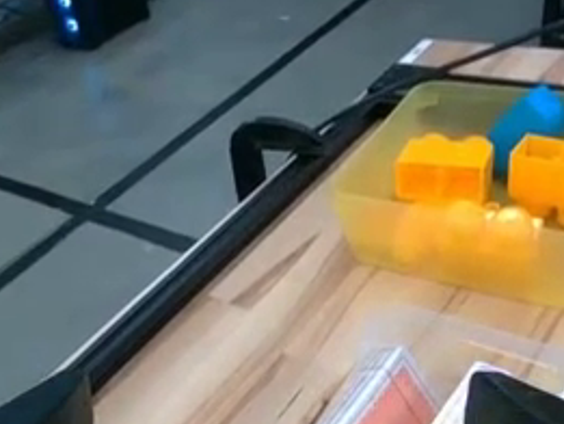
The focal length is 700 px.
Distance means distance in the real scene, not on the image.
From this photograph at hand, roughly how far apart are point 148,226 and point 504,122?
69.48 inches

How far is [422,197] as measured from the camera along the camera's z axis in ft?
1.81

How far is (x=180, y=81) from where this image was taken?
10.407ft

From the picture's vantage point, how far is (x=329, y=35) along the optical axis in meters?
3.31

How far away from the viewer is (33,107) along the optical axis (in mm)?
3203

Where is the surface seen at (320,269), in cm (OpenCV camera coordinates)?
(2.9, 4.6, 55.6)

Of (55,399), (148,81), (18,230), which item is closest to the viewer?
(55,399)

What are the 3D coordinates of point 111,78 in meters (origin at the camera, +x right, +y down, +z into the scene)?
(-0.815, -0.623, 3.331)

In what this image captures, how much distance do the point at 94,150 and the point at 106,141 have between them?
0.08 m

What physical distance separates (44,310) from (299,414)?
1.67m

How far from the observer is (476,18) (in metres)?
3.20

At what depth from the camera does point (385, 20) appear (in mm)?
3344

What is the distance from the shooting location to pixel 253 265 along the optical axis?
0.57m

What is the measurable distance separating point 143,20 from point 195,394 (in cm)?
374.4

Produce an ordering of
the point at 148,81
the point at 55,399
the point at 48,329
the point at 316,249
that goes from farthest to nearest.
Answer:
the point at 148,81 > the point at 48,329 > the point at 316,249 > the point at 55,399

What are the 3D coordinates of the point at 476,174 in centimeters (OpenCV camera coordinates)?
(13.9, -2.6, 52.6)

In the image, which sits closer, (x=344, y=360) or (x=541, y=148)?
(x=344, y=360)

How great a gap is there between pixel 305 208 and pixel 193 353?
0.19 metres

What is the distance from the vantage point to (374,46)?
3.13m

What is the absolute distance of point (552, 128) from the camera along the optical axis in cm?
56.2

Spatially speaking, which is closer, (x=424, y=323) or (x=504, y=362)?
(x=504, y=362)

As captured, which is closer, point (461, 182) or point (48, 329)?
point (461, 182)

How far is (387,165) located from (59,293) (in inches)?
64.11
